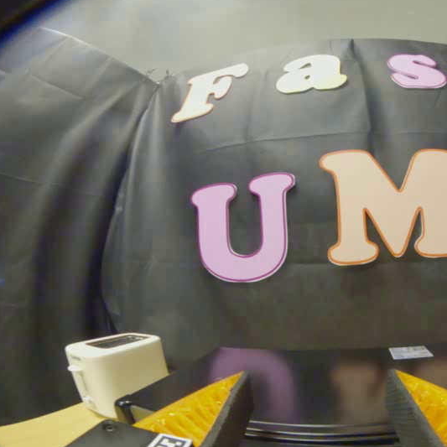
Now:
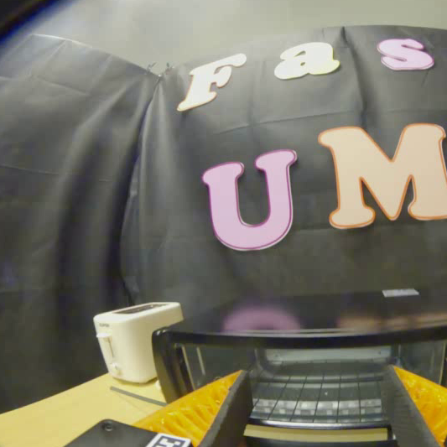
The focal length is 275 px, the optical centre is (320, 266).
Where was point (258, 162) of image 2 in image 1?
[253, 185]
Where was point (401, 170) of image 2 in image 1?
[409, 201]
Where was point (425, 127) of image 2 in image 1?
[437, 153]
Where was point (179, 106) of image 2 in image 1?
[174, 118]
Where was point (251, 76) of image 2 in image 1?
[251, 88]
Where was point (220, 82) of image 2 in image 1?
[218, 93]
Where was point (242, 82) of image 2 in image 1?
[242, 94]
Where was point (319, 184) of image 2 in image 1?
[319, 213]
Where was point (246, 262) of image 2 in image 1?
[235, 294]
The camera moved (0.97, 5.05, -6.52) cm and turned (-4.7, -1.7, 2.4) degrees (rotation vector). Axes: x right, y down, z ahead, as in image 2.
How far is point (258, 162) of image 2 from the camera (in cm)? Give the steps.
Same point in image 1: (253, 185)
Lens distortion: too large to triangulate
Depth ≈ 71.3 cm
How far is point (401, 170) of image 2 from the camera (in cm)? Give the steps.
Same point in image 1: (409, 201)
Lens distortion: too large to triangulate
Depth ≈ 65.2 cm
